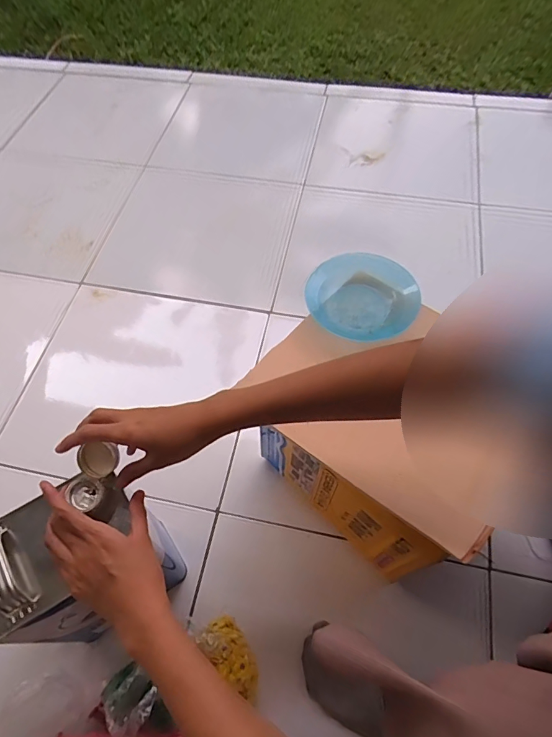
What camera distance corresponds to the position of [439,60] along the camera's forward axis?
1752mm

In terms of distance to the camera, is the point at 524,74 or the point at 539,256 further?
the point at 524,74

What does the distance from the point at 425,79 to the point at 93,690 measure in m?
2.033

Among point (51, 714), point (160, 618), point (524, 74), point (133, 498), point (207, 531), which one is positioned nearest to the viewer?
point (160, 618)

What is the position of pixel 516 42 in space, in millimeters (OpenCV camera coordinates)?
(1024, -1374, 2082)

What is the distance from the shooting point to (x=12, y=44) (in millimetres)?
1796

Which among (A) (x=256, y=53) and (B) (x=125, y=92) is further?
(A) (x=256, y=53)

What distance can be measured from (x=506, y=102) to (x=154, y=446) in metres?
1.274

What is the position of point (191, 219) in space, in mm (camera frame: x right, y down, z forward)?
(-227, -381, 1172)

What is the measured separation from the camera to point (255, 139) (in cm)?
143.3

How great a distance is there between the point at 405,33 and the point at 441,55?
18.6 centimetres

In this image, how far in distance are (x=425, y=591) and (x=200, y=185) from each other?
3.191 feet

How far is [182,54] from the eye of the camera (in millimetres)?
1784

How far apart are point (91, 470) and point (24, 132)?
3.406 ft

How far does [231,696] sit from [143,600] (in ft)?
0.327

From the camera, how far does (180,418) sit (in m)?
0.375

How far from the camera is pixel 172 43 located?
71.37 inches

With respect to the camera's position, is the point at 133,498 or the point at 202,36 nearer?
the point at 133,498

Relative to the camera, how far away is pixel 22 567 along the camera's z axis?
385 mm

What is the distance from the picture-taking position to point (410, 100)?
3.938 ft

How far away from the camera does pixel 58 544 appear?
361mm

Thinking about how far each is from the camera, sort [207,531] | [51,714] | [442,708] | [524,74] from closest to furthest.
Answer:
1. [442,708]
2. [51,714]
3. [207,531]
4. [524,74]

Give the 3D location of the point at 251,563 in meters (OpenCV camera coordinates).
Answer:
(-0.036, 0.286, 0.594)
